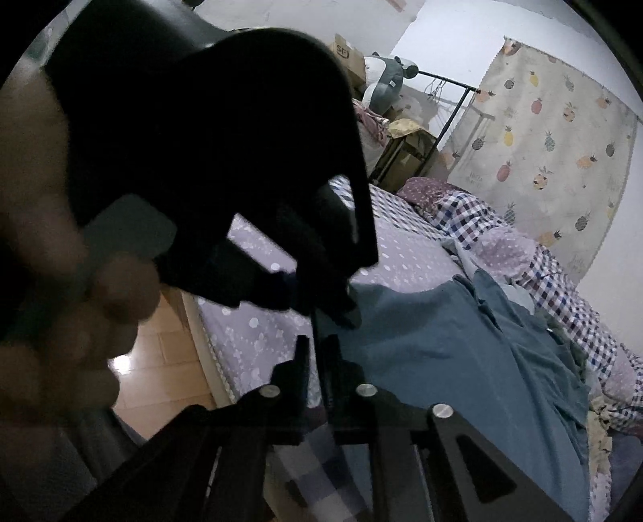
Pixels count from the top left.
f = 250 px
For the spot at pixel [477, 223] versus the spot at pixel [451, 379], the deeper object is the spot at pixel [477, 223].
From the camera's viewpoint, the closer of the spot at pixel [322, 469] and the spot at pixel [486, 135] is the spot at pixel [322, 469].
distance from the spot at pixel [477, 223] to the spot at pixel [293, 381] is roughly 999 mm
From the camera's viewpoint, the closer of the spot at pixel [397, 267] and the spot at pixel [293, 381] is the spot at pixel [293, 381].
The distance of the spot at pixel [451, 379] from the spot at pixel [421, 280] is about 148 mm.
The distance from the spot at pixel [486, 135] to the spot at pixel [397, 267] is 1535 mm.
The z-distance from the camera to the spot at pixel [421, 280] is 304 mm.
